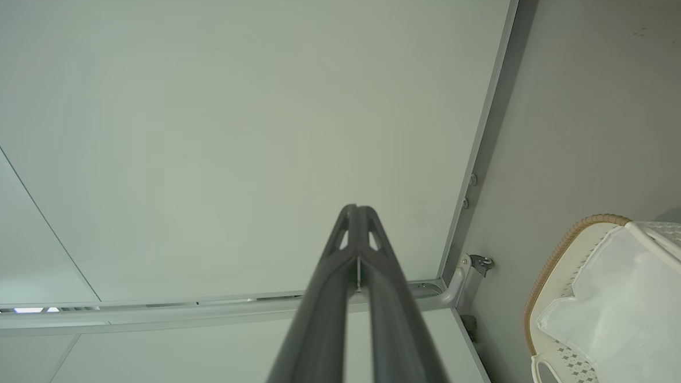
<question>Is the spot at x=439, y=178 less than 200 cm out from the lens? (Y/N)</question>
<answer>Y</answer>
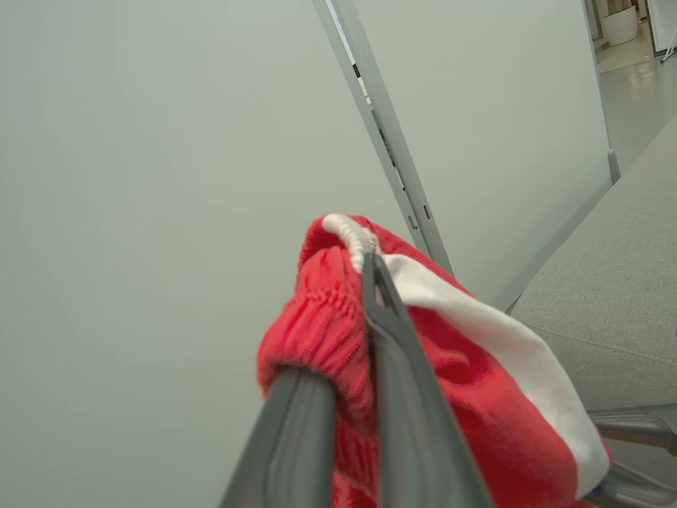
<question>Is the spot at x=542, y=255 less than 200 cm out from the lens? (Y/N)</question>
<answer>Y</answer>
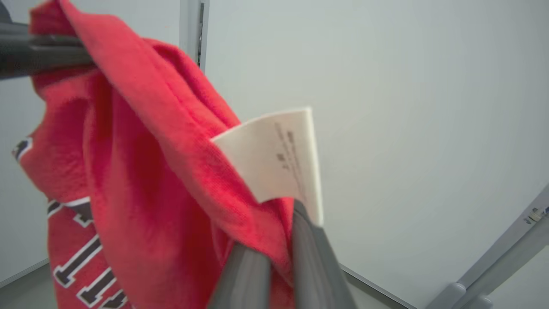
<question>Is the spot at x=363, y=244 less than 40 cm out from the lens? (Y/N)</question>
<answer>N</answer>
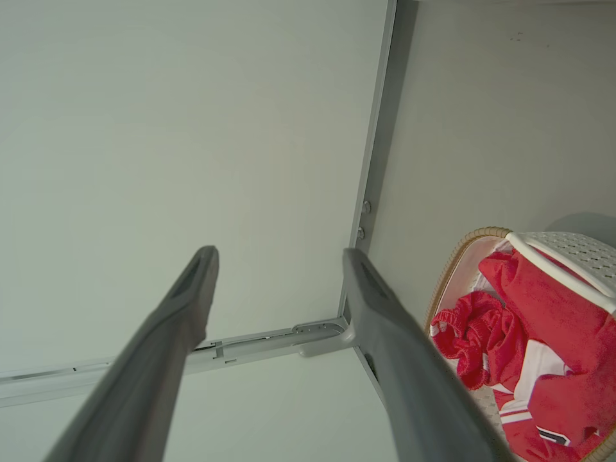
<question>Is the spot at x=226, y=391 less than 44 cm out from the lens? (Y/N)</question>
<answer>N</answer>
